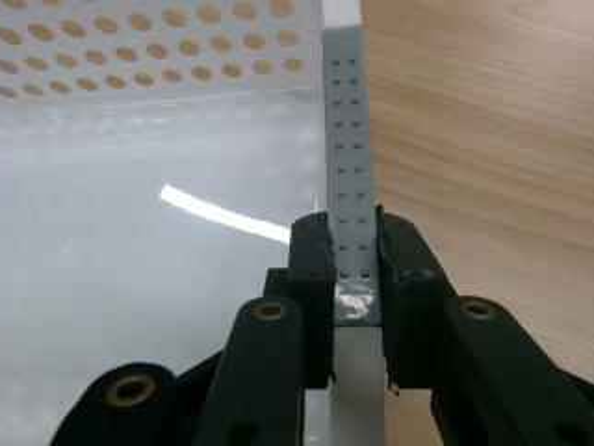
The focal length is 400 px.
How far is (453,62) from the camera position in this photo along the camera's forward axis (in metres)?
0.19

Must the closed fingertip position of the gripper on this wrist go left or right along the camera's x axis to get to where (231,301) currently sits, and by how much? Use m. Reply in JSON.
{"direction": "left", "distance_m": 0.041}

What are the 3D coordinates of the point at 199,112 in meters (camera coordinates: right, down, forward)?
(-0.046, -0.052, 0.193)

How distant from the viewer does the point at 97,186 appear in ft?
0.63

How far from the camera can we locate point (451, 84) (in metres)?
0.18

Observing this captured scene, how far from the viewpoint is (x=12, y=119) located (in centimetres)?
21.0

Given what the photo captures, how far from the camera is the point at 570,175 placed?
0.16 m

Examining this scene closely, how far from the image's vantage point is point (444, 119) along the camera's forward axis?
7.05 inches

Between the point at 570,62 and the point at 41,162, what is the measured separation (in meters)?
0.25

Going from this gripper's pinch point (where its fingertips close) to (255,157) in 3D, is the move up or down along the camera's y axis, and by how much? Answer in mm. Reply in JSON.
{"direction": "up", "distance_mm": 36}

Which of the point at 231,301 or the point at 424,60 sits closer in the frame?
the point at 231,301

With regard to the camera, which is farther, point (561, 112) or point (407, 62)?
point (407, 62)

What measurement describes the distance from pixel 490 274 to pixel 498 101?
0.262ft

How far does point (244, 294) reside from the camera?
0.552 feet

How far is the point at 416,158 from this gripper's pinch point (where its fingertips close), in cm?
8.2

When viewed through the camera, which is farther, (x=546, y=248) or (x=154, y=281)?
(x=154, y=281)

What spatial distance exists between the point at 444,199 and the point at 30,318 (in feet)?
0.61

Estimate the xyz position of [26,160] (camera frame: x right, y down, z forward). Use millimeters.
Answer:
(-132, -30, 203)

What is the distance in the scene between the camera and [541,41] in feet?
0.60

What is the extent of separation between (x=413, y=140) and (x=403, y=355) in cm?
12.7

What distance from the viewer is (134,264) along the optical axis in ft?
0.59

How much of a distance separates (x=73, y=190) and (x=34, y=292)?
0.160 ft

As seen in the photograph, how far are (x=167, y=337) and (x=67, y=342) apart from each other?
0.04 meters

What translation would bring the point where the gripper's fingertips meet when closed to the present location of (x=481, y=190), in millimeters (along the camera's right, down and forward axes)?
(64, -20, 54)

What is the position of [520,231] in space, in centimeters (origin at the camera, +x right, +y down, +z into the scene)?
(9.1, 0.3, 15.8)
